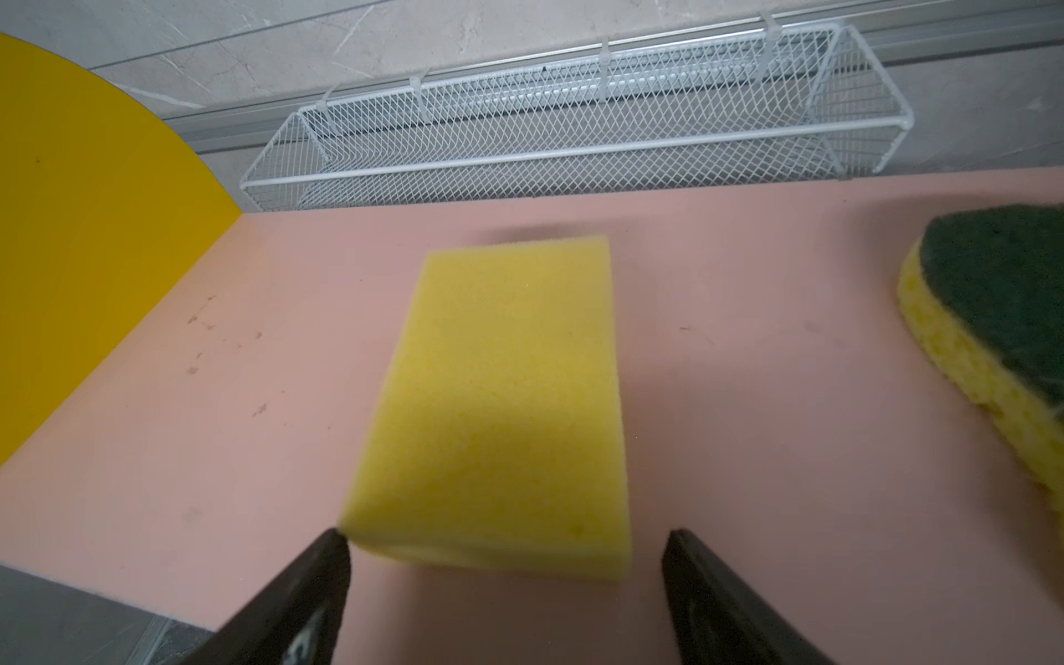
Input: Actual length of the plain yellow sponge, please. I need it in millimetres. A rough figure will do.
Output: It comes to about 96 mm.
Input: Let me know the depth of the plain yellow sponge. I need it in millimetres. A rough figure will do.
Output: 99 mm.
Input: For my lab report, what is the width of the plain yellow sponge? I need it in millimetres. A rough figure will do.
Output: Just about 66 mm.
